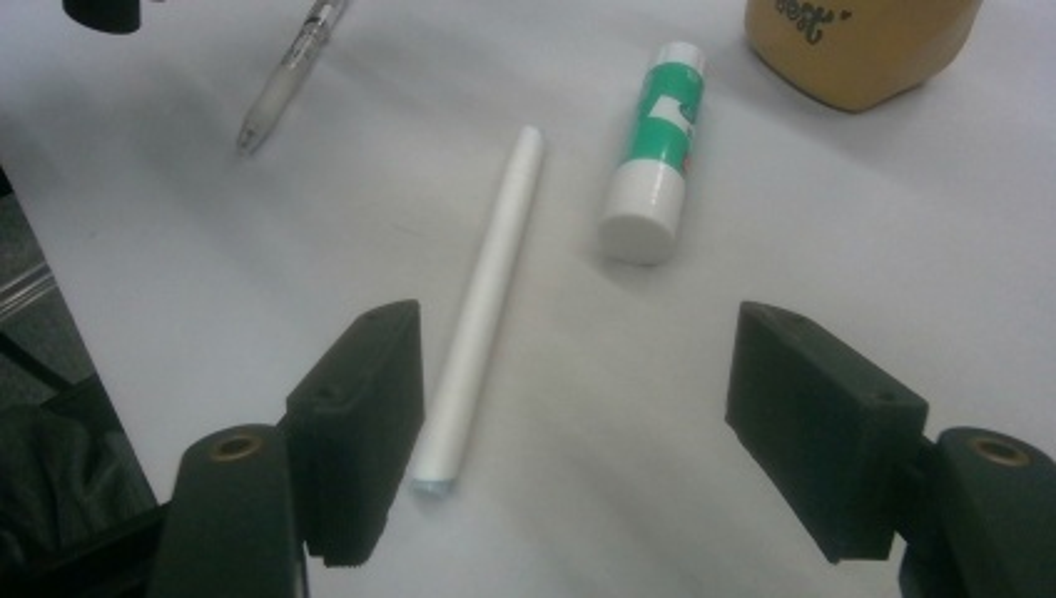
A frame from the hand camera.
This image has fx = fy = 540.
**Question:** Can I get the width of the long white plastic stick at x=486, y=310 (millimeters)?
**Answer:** 13 millimeters

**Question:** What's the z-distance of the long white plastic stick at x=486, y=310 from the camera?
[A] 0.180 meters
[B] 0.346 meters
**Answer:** A

